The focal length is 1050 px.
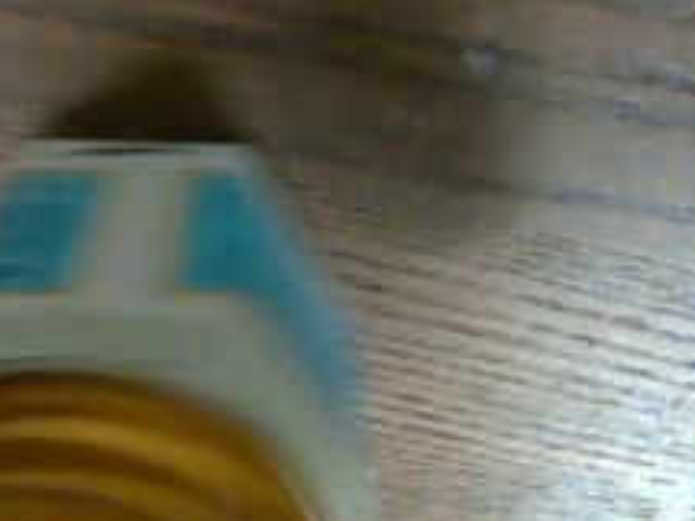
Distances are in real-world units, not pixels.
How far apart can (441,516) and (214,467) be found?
0.070 metres

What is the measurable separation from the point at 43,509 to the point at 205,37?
0.177 ft

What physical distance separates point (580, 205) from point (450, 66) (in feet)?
0.070

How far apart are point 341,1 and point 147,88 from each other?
0.069 ft

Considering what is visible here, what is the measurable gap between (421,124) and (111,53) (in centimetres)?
3.2

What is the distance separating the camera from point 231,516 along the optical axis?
0.067 meters

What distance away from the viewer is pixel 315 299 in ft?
0.376

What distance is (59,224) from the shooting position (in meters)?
0.090

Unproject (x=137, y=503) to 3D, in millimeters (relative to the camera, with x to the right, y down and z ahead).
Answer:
(-13, 15, 63)

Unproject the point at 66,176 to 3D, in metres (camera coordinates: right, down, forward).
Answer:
(-0.027, -0.008, 0.100)

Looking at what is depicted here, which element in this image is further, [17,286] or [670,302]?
[670,302]

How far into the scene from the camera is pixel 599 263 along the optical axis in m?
0.116

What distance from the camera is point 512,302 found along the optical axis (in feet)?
0.387

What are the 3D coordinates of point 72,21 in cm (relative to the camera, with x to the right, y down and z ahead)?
(-2.7, -2.3, 9.9)

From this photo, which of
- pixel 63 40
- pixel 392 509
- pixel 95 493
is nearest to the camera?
pixel 95 493

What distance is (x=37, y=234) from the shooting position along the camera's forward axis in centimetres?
8.9

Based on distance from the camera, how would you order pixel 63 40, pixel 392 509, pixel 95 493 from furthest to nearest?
pixel 392 509
pixel 63 40
pixel 95 493

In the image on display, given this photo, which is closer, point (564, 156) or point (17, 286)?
point (17, 286)

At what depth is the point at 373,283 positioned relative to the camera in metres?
0.116

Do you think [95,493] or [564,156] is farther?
[564,156]

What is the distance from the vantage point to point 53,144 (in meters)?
0.105

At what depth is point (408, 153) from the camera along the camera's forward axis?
108 mm
